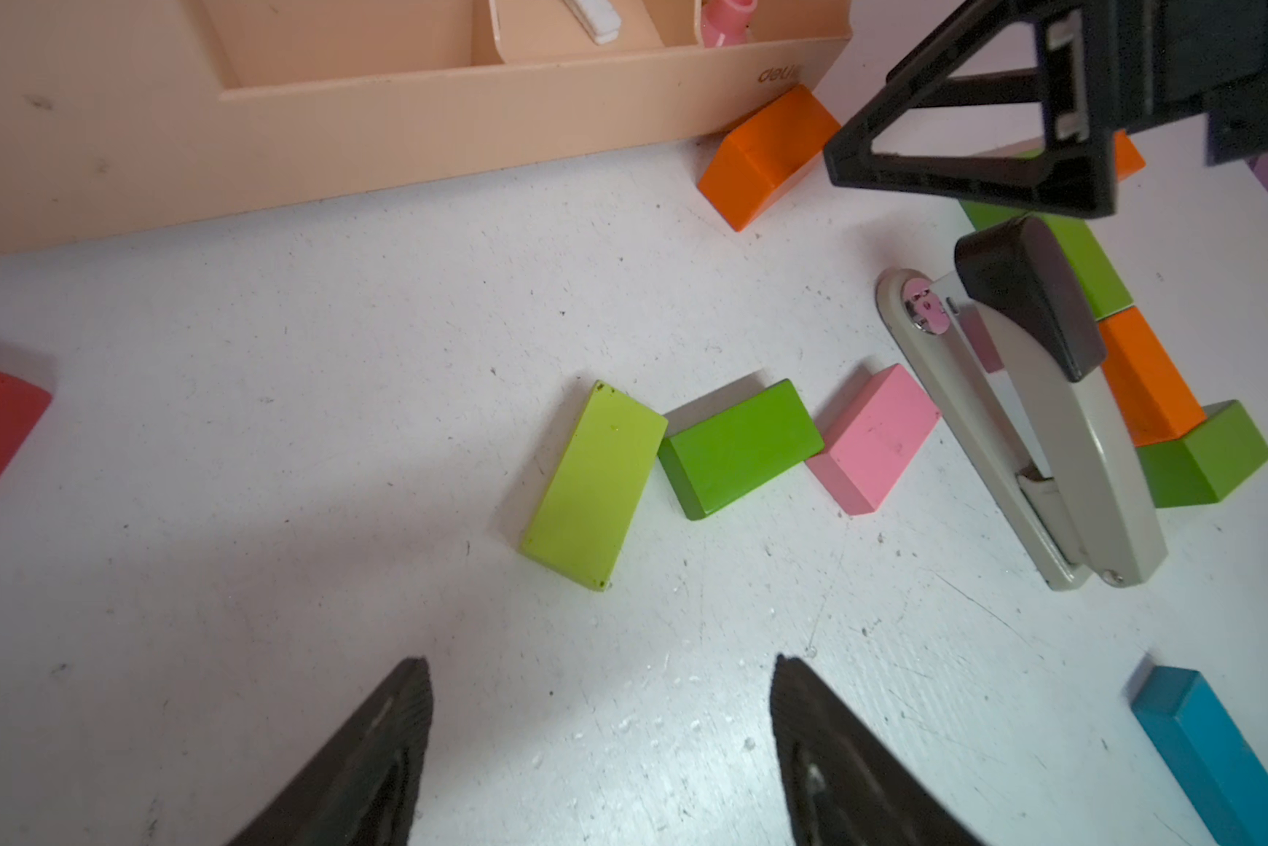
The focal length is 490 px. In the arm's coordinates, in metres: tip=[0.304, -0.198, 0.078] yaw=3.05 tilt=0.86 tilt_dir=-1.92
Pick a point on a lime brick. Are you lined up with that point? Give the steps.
Lime brick: pixel (1107, 294)
Spot straight below the gripper: (541, 657)
Offset right in the image: about 0.273 m
Offset up in the image: about 0.149 m
Image right, in the arm's axes = (cos(yaw), sin(yaw)) = (cos(3.05), sin(3.05)) = (-0.996, 0.091)
Image up, in the arm's axes = (-sin(yaw), cos(yaw)) = (-0.091, -0.996)
Move = offset right * image right + offset up * image up = 0.273 * (-0.996, 0.091) + 0.149 * (-0.091, -0.996) = (-0.285, -0.124) m
Target = tip + move = (0.304, -0.198) + (-0.285, -0.124) = (0.019, -0.322) m
Length of the move = sqrt((-0.285)^2 + (-0.124)^2) = 0.311 m
Lined up (within 0.02 m)? 0.311 >= 0.02, so no
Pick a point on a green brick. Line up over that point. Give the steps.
Green brick: pixel (743, 446)
Spot straight below the gripper: (541, 657)
Offset right in the image: about 0.068 m
Offset up in the image: about 0.064 m
Image right, in the arm's axes = (cos(yaw), sin(yaw)) = (cos(3.05), sin(3.05)) = (-0.996, 0.091)
Image up, in the arm's axes = (-sin(yaw), cos(yaw)) = (-0.091, -0.996)
Move = offset right * image right + offset up * image up = 0.068 * (-0.996, 0.091) + 0.064 * (-0.091, -0.996) = (-0.074, -0.058) m
Target = tip + move = (0.304, -0.198) + (-0.074, -0.058) = (0.230, -0.256) m
Length of the move = sqrt((-0.074)^2 + (-0.058)^2) = 0.094 m
Lined up to begin with (within 0.02 m)? 0.094 >= 0.02, so no
